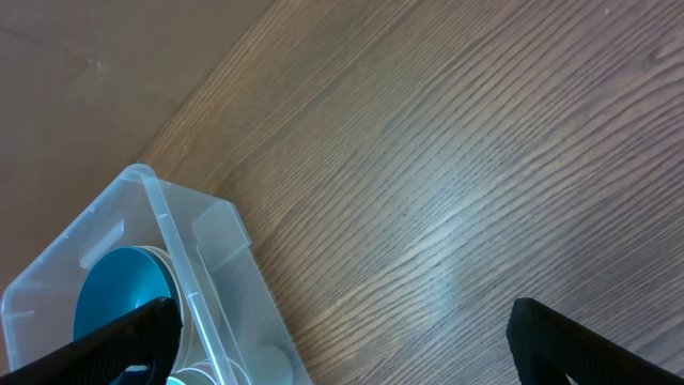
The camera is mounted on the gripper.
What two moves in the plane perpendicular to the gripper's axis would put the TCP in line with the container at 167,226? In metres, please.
To line the gripper up with the container at 167,226 in its own frame, it should move 0.158 metres to the left and 0.089 metres down.
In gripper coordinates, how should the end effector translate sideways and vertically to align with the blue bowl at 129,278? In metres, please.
The gripper should go 0.265 metres to the left and 0.209 metres down.
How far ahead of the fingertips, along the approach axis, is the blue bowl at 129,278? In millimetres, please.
Roughly 275 millimetres.
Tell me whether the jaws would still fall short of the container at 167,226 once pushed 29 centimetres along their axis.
No
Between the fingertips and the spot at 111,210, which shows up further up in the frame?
The spot at 111,210 is further up in the frame.
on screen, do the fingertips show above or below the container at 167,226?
The fingertips appear below the container at 167,226 in the picture.
